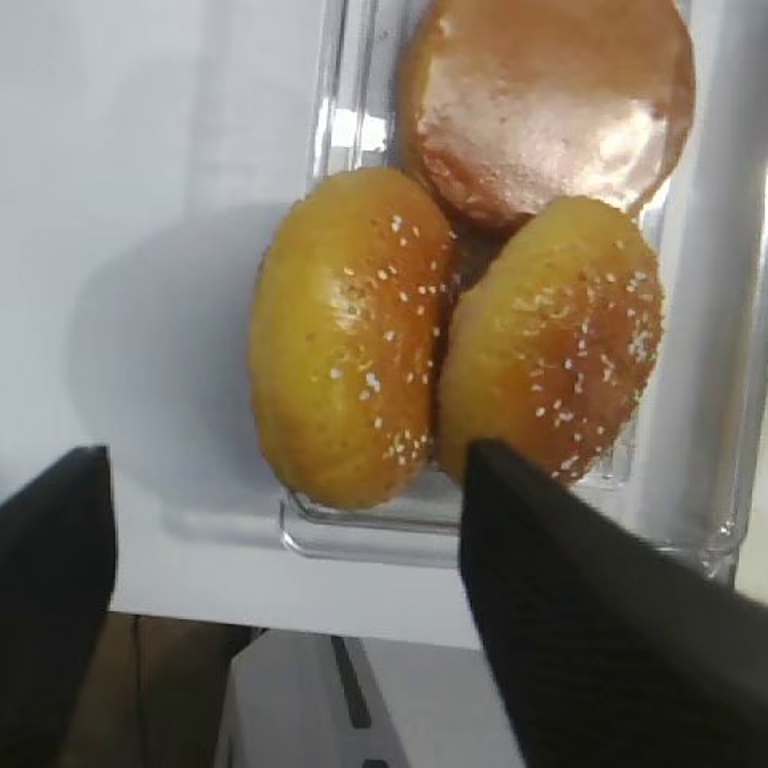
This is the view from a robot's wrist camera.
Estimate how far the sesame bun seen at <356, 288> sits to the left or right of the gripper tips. right by 1.6 cm
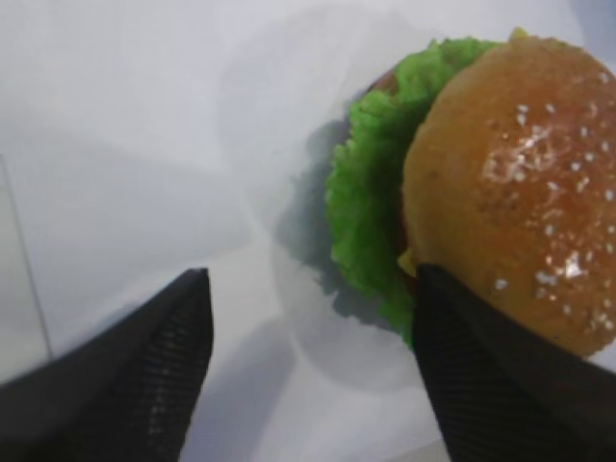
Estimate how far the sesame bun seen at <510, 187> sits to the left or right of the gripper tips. right by 4.5 cm
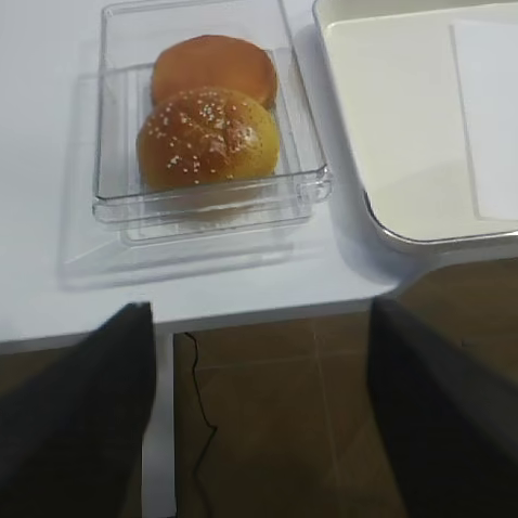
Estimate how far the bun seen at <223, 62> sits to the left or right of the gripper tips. left by 2.1 cm
